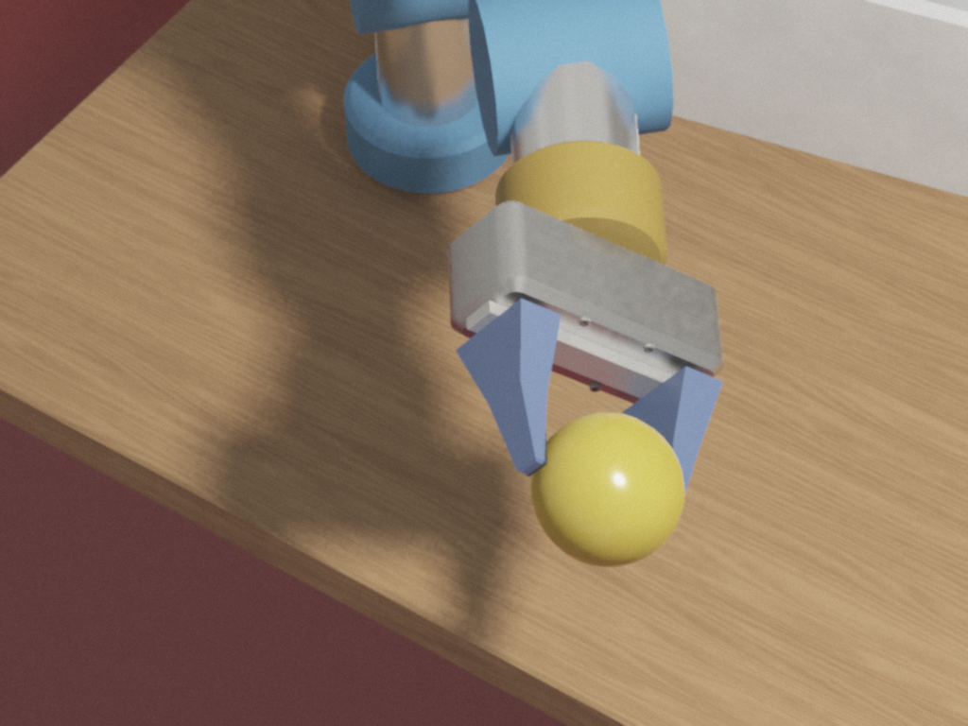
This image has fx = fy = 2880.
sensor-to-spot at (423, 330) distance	1.51 m
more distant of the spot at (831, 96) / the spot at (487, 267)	the spot at (831, 96)
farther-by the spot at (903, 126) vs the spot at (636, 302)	0.36 m
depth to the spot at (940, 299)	1.52 m
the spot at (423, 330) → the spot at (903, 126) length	0.28 m
